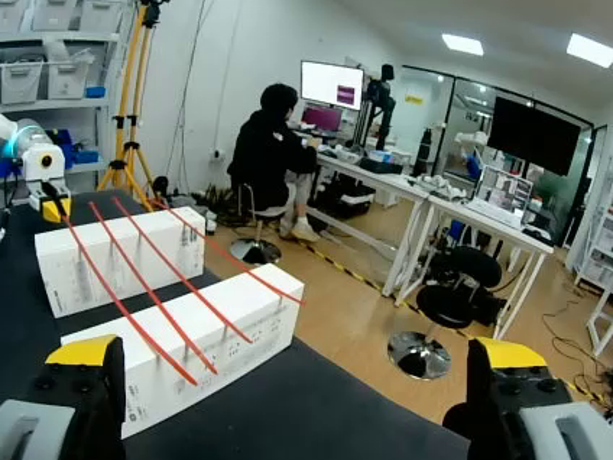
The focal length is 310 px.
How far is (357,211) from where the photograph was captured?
11.341ft

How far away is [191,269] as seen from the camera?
502 mm

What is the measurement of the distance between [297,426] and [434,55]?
20.024ft

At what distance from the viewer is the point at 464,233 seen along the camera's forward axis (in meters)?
2.639

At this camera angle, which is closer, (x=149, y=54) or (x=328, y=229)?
(x=149, y=54)

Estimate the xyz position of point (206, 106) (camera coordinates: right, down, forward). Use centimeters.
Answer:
(-95.8, -117.2, 262.8)

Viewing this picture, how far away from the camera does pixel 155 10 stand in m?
1.421

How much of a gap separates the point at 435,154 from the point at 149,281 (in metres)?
6.007

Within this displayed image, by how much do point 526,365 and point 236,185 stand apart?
1833 millimetres

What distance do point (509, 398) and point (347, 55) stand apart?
477.3cm

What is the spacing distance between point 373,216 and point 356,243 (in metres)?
0.969

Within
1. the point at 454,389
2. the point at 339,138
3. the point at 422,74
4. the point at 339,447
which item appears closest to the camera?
the point at 339,447

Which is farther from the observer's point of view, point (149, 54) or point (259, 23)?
point (259, 23)

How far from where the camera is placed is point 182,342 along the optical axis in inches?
9.74

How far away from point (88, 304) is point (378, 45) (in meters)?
5.558

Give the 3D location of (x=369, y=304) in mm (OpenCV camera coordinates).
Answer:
(402, 478, 1885)

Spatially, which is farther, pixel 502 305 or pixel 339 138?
pixel 339 138

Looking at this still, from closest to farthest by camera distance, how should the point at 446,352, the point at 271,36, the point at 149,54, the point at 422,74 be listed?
the point at 446,352 < the point at 149,54 < the point at 271,36 < the point at 422,74

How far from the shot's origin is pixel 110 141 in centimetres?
193.2

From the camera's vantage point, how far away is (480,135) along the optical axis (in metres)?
2.485

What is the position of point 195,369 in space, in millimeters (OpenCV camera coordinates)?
(-110, 142, 271)

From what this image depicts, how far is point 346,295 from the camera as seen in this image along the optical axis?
6.369 ft

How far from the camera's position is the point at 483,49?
3.372 meters
